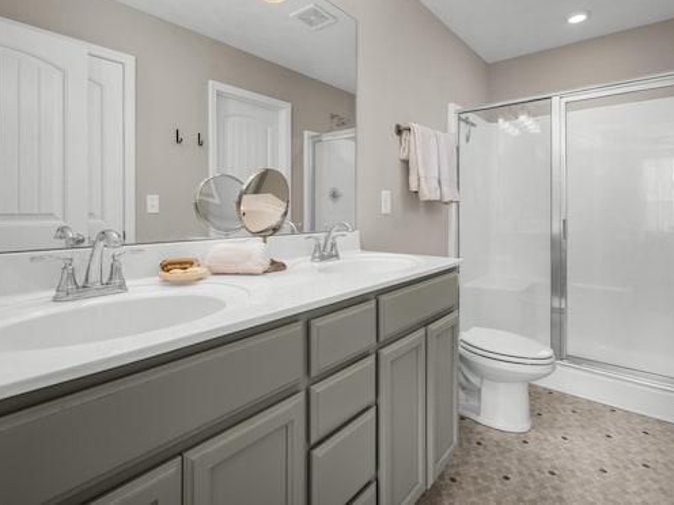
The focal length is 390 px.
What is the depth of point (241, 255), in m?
1.222
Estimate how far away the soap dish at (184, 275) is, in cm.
108.1
